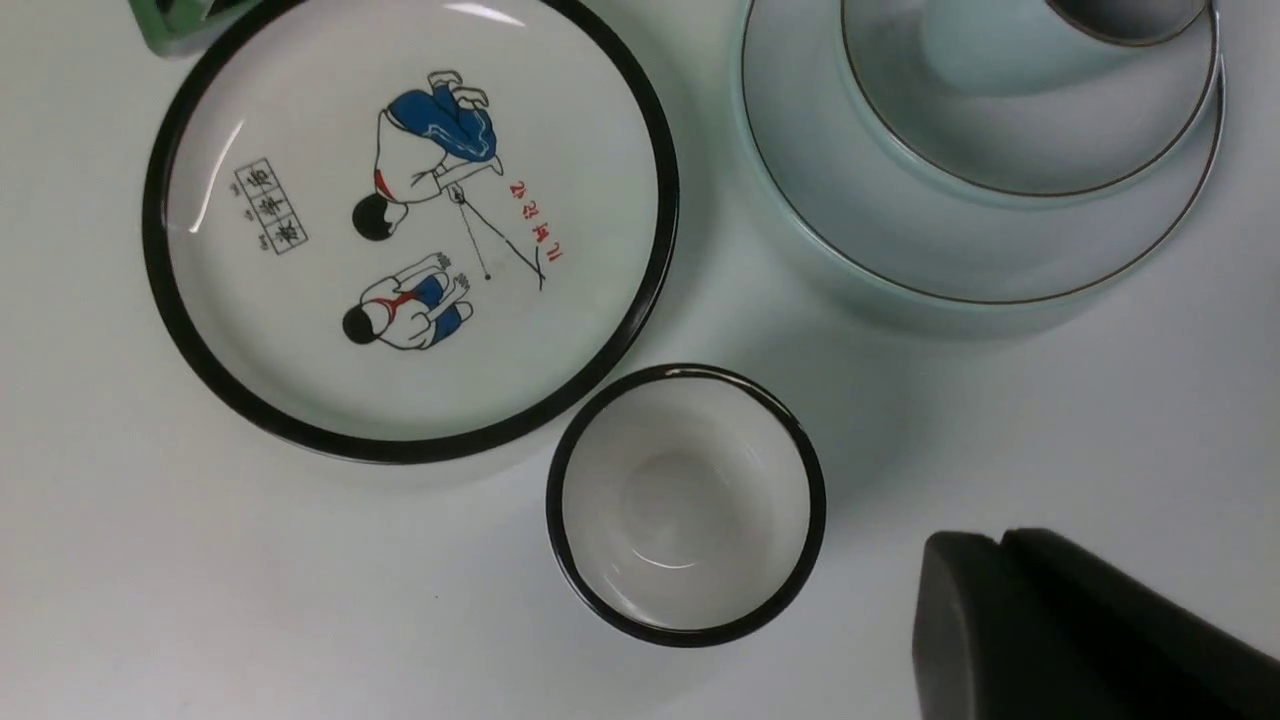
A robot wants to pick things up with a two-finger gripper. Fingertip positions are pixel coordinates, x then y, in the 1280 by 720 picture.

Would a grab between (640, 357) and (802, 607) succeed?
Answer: Yes

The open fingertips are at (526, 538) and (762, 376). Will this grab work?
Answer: Yes

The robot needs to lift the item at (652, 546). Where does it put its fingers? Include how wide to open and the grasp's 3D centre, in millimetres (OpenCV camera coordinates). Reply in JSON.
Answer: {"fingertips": [[532, 548], [830, 541]], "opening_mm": 90, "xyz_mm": [12, 52, 272]}

